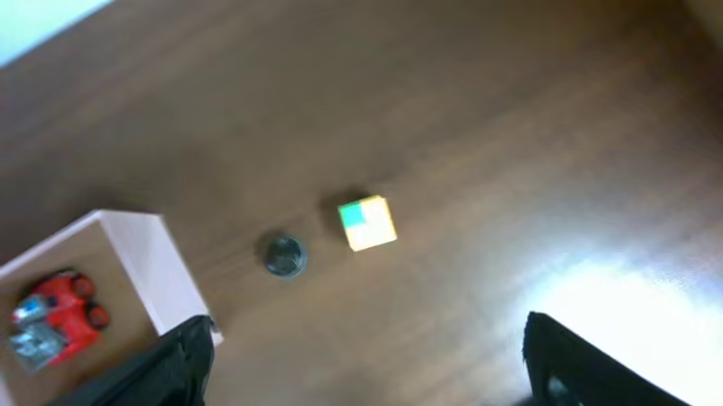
Teleop here, how wide is the small colour cube so I can set the jaws, in metres? 0.052 metres
